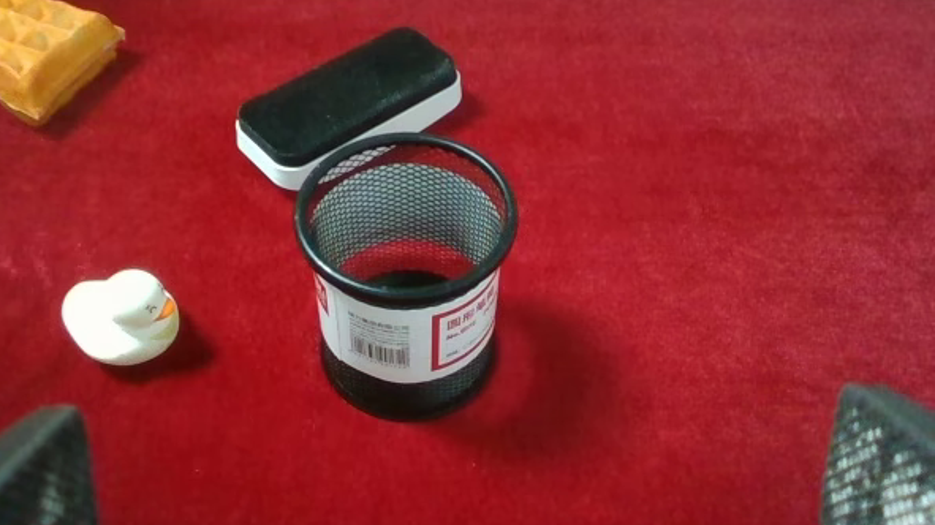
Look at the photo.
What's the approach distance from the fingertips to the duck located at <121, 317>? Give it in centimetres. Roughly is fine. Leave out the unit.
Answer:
28
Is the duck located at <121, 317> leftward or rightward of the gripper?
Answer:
left
